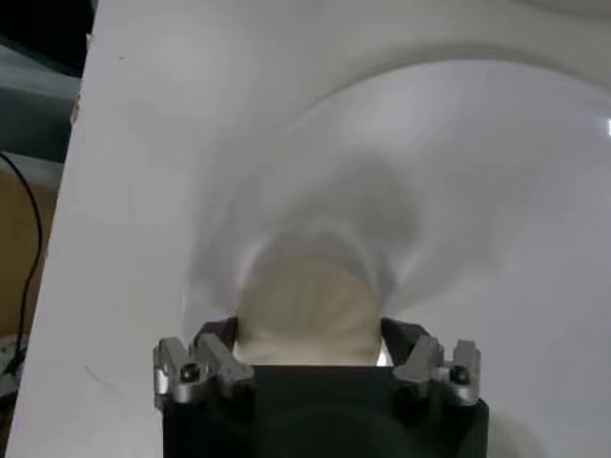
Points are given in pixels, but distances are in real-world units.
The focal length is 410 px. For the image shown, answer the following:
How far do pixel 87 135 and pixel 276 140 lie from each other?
0.128m

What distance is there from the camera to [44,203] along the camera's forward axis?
78.8 centimetres

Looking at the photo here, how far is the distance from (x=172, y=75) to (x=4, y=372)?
0.823m

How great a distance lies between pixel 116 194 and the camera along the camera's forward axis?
25.3 centimetres

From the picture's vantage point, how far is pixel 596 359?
0.790 feet

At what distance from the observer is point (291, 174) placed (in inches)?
9.09

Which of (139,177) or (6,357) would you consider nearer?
(139,177)

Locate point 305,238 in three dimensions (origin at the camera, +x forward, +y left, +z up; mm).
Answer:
(240, 0, -6)

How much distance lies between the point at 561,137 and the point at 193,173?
0.705 feet

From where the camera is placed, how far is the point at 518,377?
242mm

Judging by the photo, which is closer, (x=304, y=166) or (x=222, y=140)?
(x=304, y=166)

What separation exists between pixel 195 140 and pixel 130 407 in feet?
0.565

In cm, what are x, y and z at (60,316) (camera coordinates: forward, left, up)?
(25.2, 15.6, -5.6)

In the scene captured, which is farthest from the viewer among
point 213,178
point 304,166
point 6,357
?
point 6,357

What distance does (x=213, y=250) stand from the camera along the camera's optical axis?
0.228 m

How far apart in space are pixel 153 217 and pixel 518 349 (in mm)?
234

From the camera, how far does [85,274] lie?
253 millimetres

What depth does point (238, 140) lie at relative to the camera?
0.828 feet

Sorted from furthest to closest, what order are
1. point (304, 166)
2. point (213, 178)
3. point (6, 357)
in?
1. point (6, 357)
2. point (213, 178)
3. point (304, 166)

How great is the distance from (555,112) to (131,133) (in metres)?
0.249

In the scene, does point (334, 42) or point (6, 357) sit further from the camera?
point (6, 357)

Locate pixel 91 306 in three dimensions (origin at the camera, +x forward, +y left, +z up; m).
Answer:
(0.252, 0.136, -0.049)

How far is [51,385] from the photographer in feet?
0.824
